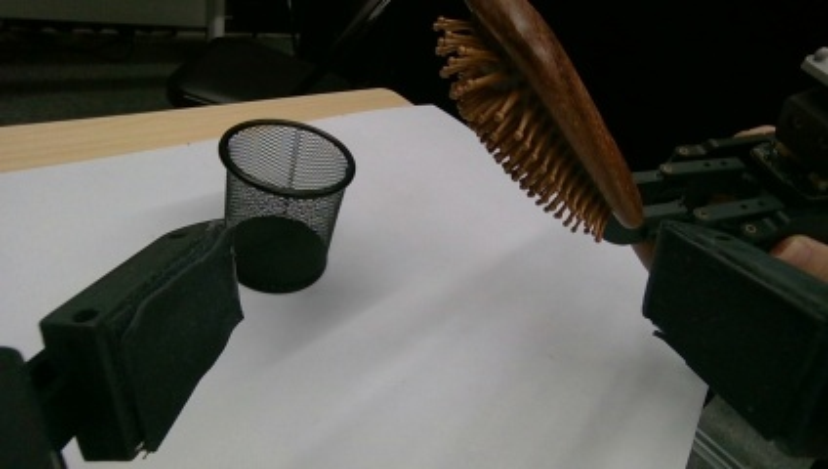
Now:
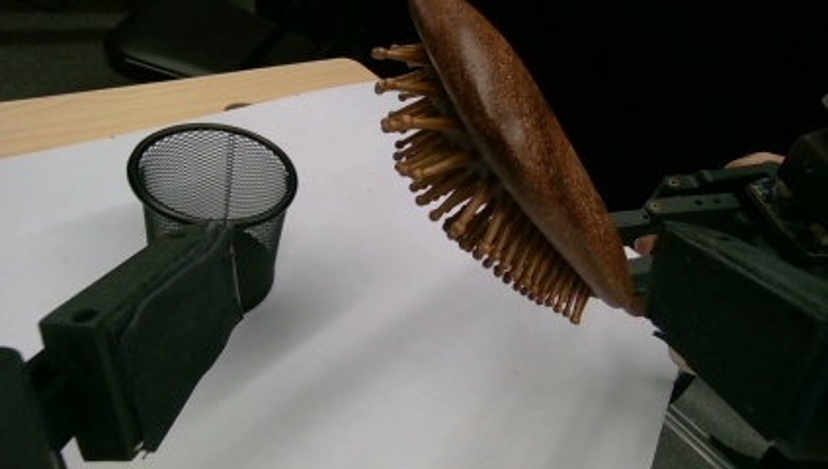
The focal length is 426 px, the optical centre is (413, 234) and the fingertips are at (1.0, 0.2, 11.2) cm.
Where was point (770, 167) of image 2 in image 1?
[771, 135]
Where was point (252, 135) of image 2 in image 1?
[317, 131]
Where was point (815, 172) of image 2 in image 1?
[804, 127]
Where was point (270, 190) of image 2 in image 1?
[329, 174]
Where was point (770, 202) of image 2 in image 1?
[771, 160]
